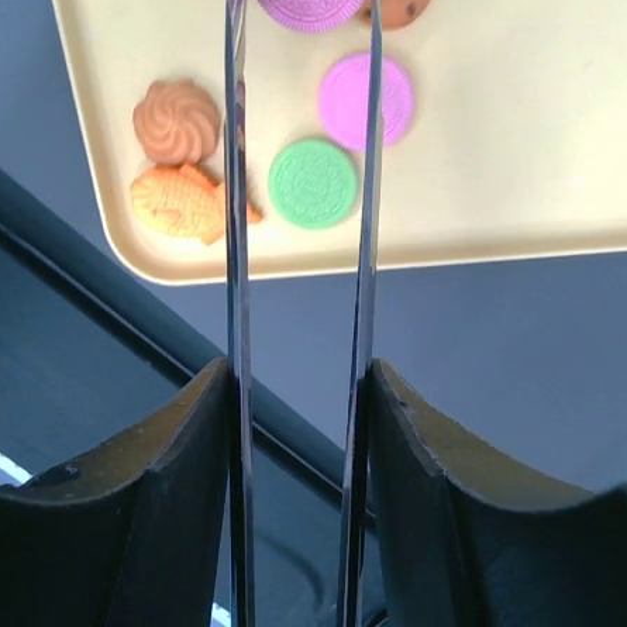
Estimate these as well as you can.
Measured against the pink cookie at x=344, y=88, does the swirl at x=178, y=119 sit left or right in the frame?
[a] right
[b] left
[b]

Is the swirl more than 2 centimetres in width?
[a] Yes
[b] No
[a]

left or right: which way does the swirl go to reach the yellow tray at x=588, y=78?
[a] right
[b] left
[a]

